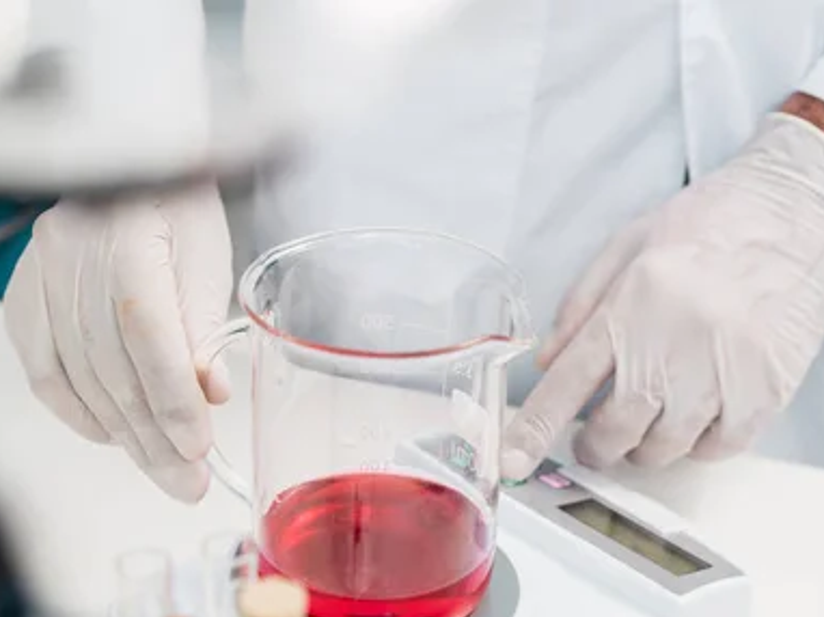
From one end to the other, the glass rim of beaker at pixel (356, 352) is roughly 97 millimeters.
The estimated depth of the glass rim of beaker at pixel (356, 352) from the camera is 644 millimeters.
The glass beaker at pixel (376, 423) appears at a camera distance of 729 millimeters.
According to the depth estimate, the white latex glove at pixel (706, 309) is 822 millimeters from the camera.
